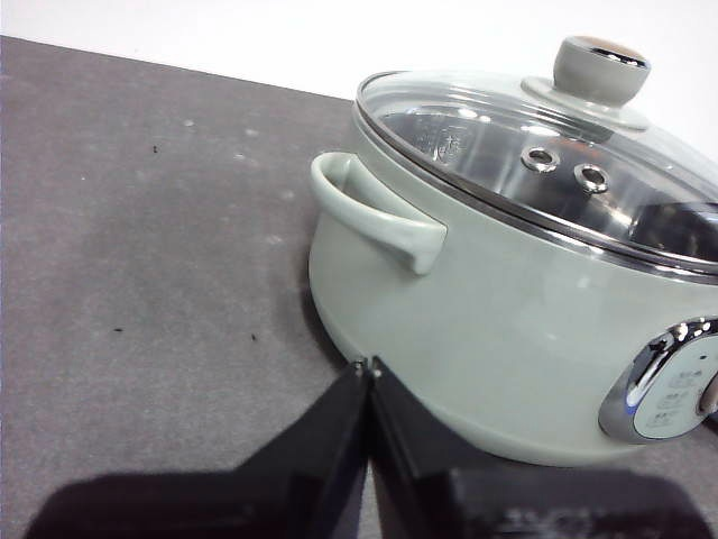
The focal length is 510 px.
**Question:** For this image, determine the depth of the spot at (453, 291). Use centimeters. Leave out the unit.
**Answer:** 22.8

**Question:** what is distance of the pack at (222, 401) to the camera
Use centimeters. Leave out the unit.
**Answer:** not in the image

**Question:** Given 90 centimetres, is the spot at (106, 34) nearer the camera than that? True or false?
**Answer:** true

